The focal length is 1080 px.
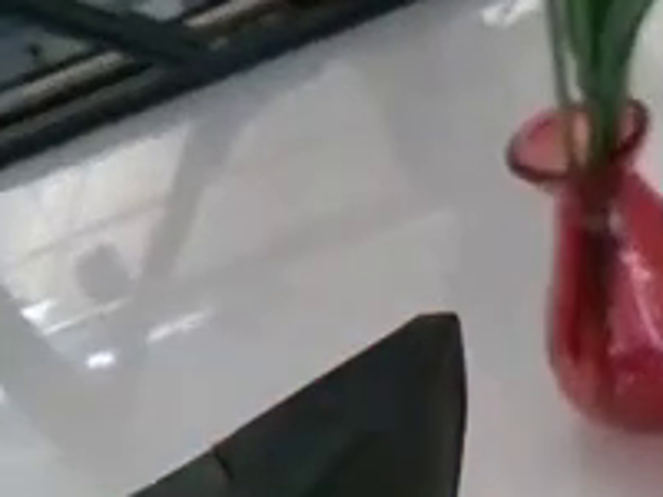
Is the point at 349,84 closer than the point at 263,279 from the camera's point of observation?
No

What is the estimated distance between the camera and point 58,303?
1.939 ft

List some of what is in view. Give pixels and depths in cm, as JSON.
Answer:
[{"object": "red vase", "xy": [641, 313], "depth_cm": 31.3}]

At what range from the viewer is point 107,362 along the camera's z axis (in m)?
0.527

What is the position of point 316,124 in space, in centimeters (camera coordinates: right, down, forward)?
(-0.6, -7.1, 63.3)

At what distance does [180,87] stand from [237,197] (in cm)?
18.0

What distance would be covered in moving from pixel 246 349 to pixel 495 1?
29.9cm

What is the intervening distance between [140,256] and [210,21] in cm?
23.0

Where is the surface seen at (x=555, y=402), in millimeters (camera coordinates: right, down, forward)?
(78, 54, 373)

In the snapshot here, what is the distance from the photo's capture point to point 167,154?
0.685m

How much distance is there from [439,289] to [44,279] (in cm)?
25.1

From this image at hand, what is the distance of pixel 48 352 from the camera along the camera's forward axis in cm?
55.6

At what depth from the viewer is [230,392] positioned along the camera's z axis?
1.528ft

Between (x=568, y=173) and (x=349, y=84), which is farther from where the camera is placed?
(x=349, y=84)

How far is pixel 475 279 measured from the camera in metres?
0.449

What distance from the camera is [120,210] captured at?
2.127 feet

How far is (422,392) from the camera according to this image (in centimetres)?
8.9
